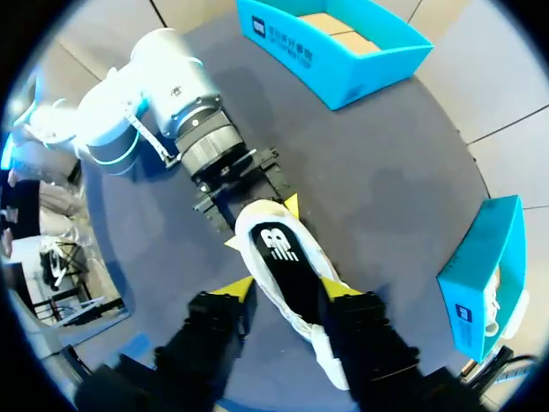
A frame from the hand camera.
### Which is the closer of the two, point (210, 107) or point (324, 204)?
Point (210, 107).

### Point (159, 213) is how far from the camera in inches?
12.2 in.

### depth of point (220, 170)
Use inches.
7.1 in.

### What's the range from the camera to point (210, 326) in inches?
2.8 in.

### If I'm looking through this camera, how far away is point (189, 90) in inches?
6.8 in.

